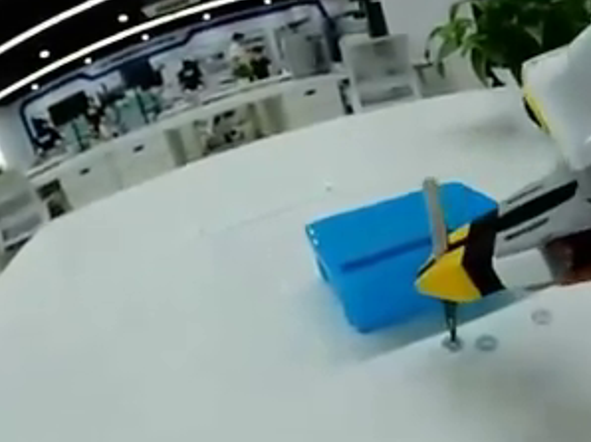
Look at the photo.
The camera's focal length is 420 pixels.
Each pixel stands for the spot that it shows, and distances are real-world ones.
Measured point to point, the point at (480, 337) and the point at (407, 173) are 378 mm apart.
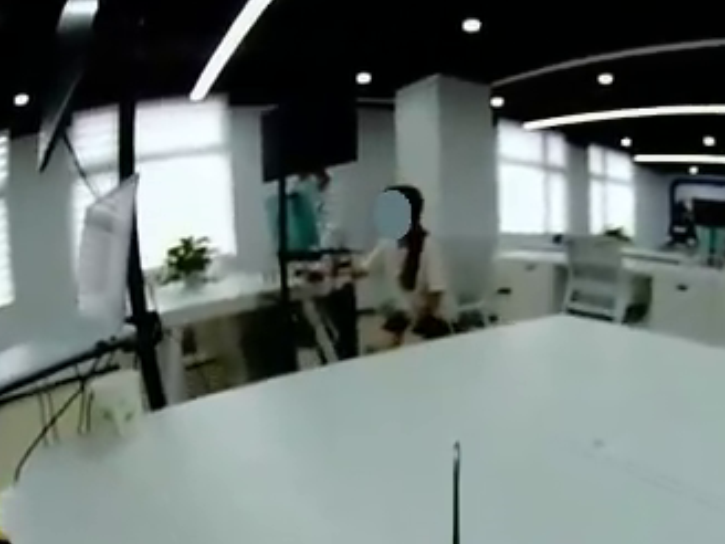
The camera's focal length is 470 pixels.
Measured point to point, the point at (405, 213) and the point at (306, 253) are 564 mm apart.
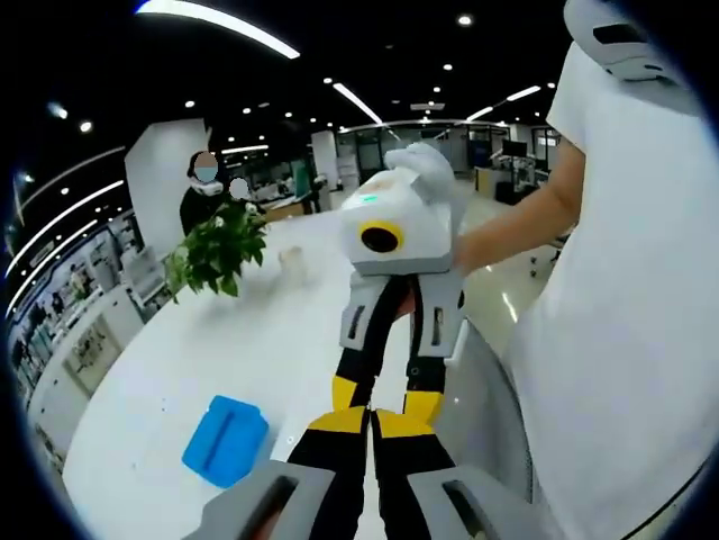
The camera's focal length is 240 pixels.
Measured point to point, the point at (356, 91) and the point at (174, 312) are 4667 mm apart.
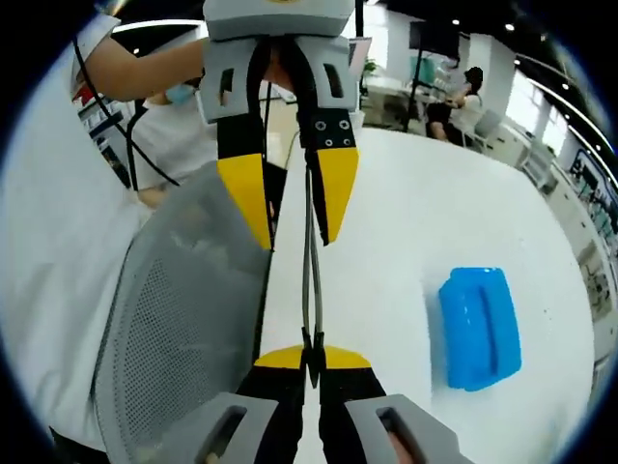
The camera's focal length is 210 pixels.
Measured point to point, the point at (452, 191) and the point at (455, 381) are 416 mm apart.
